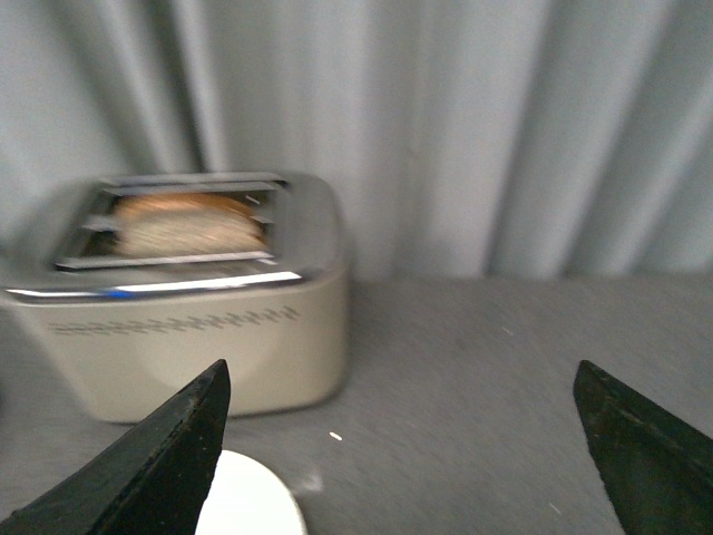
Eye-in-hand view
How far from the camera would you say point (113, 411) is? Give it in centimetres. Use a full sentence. The camera sees point (113, 411) at a depth of 38.2 centimetres.
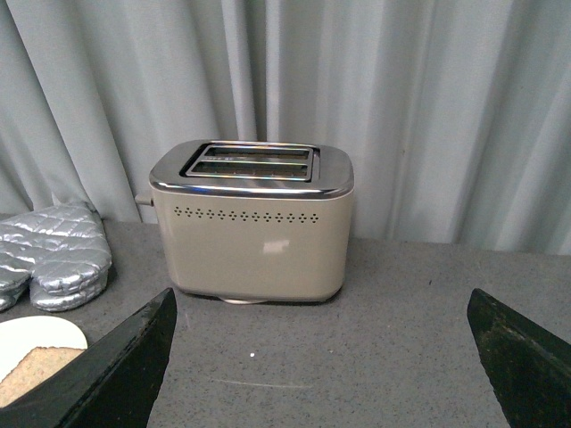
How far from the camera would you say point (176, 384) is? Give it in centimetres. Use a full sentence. The camera sees point (176, 384) at a depth of 38.6 centimetres.
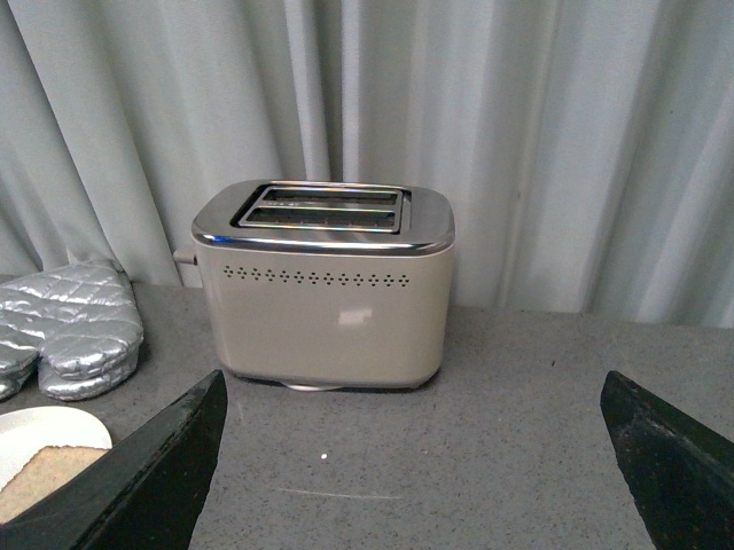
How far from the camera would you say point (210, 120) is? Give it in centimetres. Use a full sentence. The camera sees point (210, 120) at a depth of 54.2 centimetres.
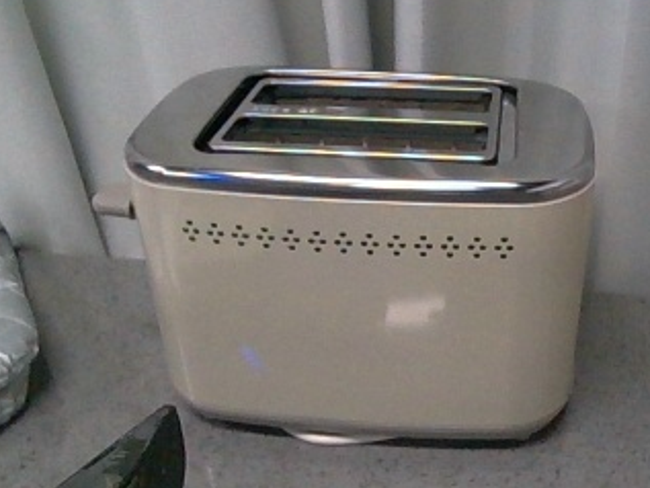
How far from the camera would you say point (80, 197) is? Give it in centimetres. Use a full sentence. The camera sees point (80, 197) at a depth of 70.2 centimetres.
